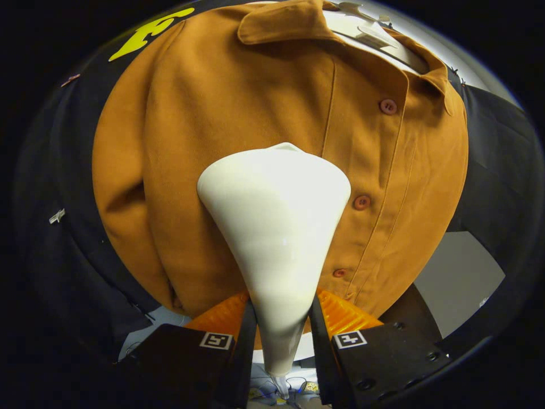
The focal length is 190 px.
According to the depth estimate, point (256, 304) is 4.0 inches from the camera.
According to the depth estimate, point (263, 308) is 3.9 inches from the camera.
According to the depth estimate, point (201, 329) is 2.8 inches from the camera.
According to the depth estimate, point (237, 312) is 3.7 inches from the camera.
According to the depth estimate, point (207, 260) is 5.5 inches from the camera.
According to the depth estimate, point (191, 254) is 5.3 inches from the camera.
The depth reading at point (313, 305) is 4.0 inches.
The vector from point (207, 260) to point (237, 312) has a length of 2.3 inches.
